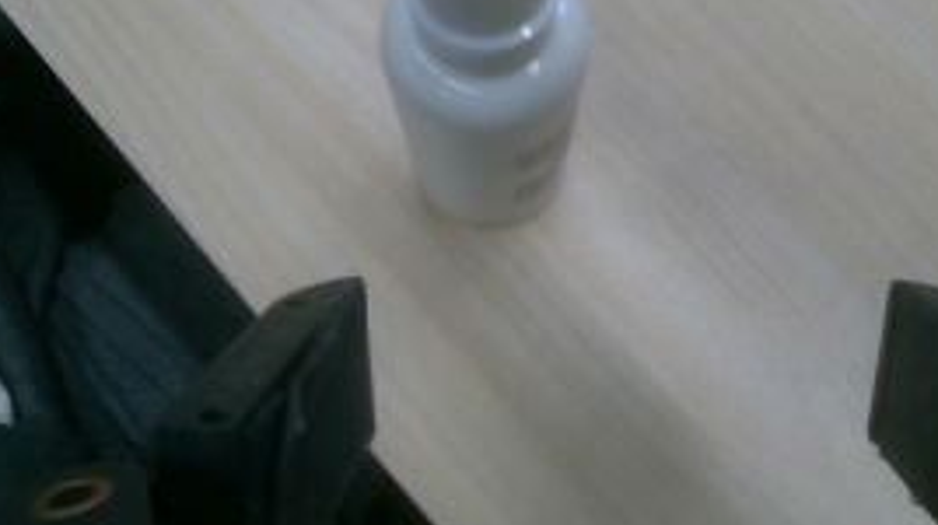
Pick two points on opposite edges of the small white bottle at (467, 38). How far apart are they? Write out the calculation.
True size ≈ 2.9 cm
Opposite edges: (379, 38), (589, 38)
Apparent size = 589 - 379 = 210 px
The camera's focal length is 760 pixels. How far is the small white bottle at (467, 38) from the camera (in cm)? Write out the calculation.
Depth = focal length * true size / apparent size = 760 * 2.9 / 210 = 10.5 cm
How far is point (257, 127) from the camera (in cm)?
15.4
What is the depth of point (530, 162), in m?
0.12
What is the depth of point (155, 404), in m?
0.23
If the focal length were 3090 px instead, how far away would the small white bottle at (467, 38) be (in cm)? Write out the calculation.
Depth = focal length * true size / apparent size = 3090 * 2.9 / 210 = 42.7 cm
